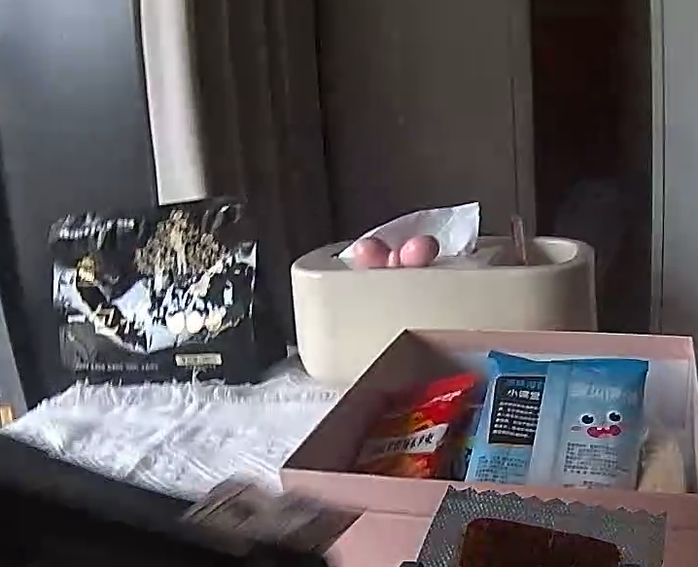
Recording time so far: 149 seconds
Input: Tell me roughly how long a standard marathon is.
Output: A standard marathon is about 42.2 kilometres long.
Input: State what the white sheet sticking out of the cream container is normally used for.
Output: Wiping hands, faces or spills
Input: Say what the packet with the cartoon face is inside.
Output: The packet with the cartoon face is inside an open pink box.
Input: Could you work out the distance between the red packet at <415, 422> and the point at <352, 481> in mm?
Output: 99 millimeters
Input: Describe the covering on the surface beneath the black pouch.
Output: The surface is covered with a white textured cloth that has a frayed edge.
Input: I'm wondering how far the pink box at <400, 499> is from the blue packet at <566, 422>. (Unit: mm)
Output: 104 millimeters
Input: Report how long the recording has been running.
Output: The recording has been running for 149 seconds.
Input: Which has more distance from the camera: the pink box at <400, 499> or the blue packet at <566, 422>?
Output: The blue packet
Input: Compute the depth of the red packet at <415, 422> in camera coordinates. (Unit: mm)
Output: 398 millimeters
